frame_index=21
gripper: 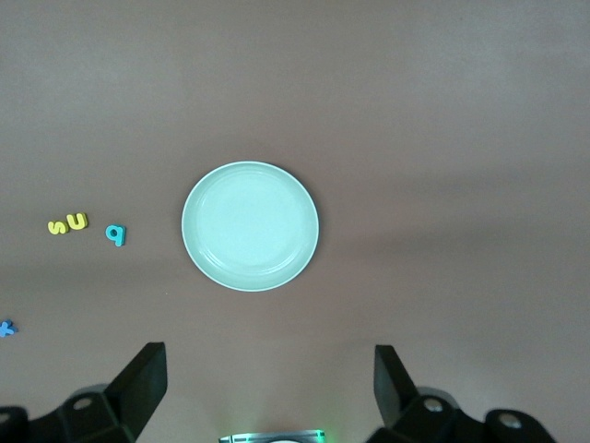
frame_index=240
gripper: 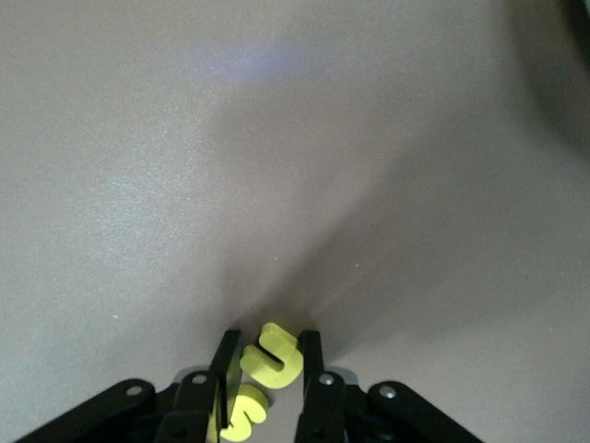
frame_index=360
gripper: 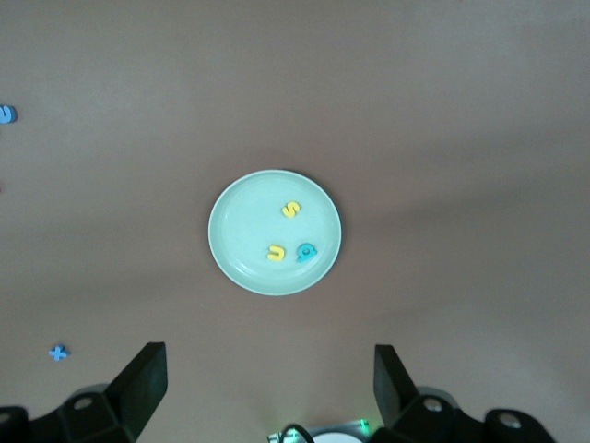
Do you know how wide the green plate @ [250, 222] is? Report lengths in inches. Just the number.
7.8
